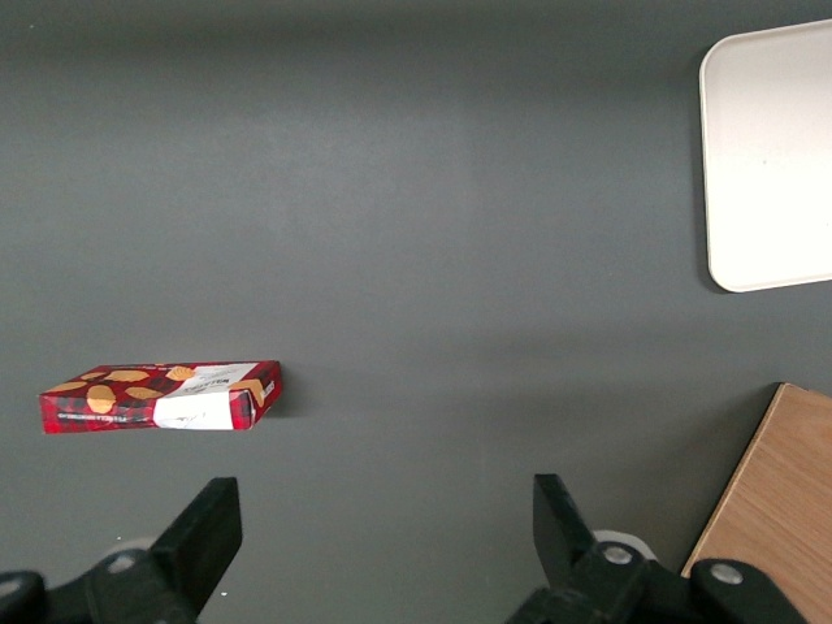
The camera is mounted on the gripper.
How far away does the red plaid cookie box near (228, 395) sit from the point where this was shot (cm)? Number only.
46.3
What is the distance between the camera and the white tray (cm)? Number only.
53.0
